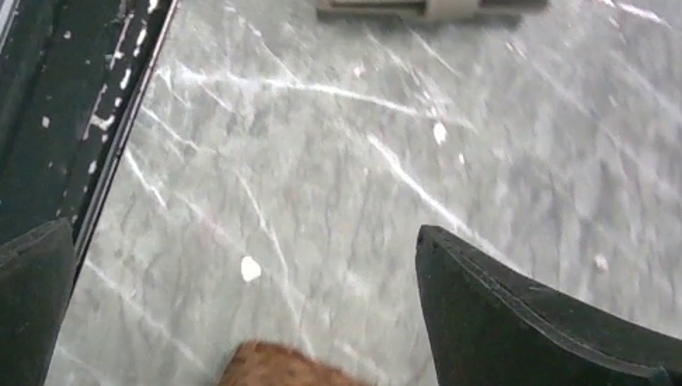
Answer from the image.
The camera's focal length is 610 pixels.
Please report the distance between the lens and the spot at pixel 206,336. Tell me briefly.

Its depth is about 274 millimeters.

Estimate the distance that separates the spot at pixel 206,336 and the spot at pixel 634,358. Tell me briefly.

Close to 224 millimeters.

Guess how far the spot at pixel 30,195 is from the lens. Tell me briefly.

261 millimeters from the camera.

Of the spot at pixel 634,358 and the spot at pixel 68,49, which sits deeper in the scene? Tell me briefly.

I'd go with the spot at pixel 68,49.

